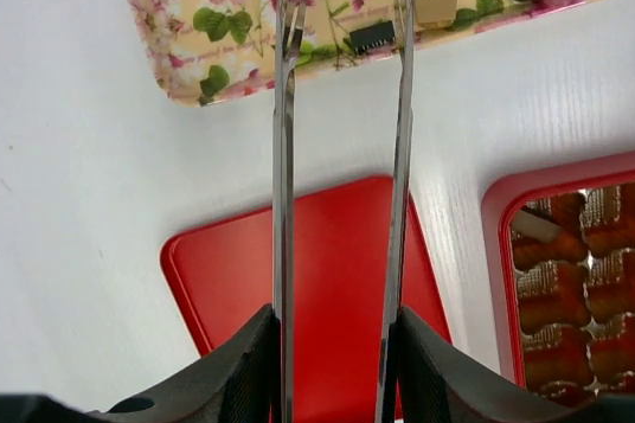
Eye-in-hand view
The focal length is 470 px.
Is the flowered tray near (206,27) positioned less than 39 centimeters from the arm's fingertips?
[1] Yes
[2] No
1
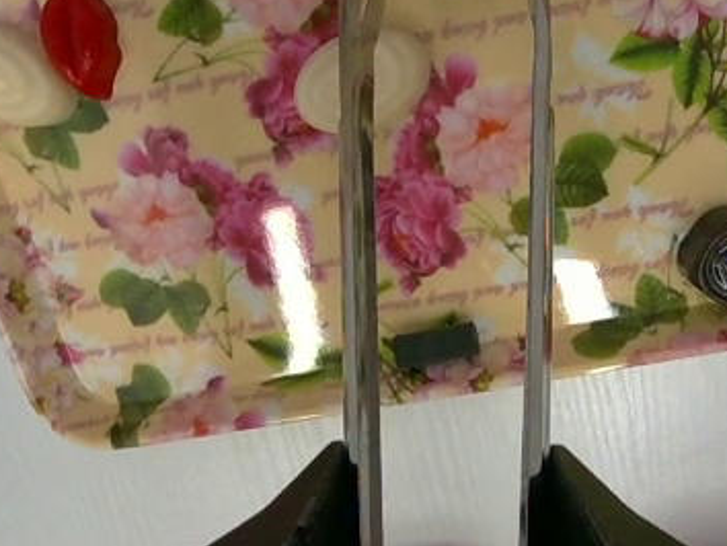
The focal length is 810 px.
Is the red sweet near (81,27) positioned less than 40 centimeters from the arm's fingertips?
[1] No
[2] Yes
2
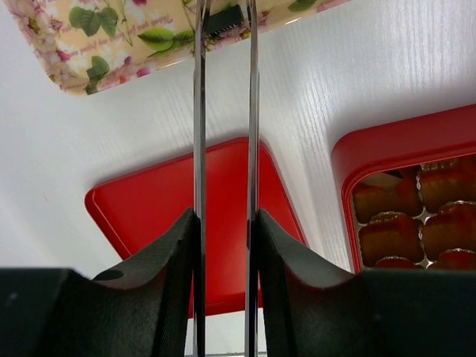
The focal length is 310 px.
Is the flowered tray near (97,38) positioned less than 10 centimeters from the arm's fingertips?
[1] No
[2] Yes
1
